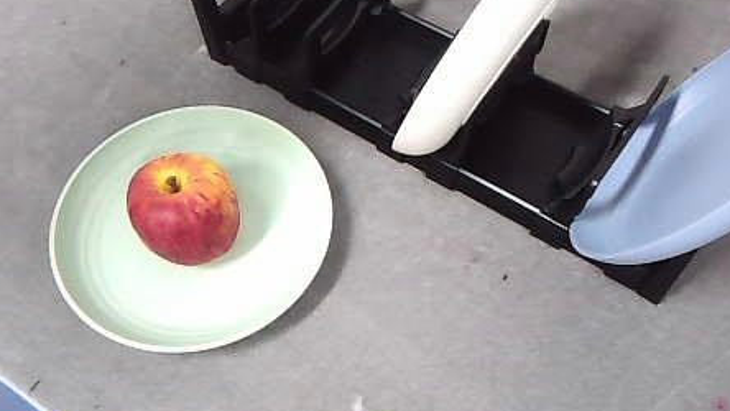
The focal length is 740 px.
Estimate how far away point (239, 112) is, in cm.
55.4
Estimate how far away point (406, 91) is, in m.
0.580
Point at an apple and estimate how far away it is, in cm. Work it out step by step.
Pixel: (183, 206)
Edge pixels: (127, 208), (239, 208)
Apparent size = 239 - 127 = 112 px
Actual size ≈ 7.2 cm
Depth = focal length × actual size / apparent size = 740 × 7.2 / 112 = 47.6 cm
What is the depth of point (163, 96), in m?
0.597
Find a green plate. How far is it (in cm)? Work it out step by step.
Pixel: (150, 303)
Edge pixels: (51, 229), (329, 229)
Apparent size = 329 - 51 = 278 px
Actual size ≈ 19.5 cm
Depth = focal length × actual size / apparent size = 740 × 19.5 / 278 = 51.9 cm
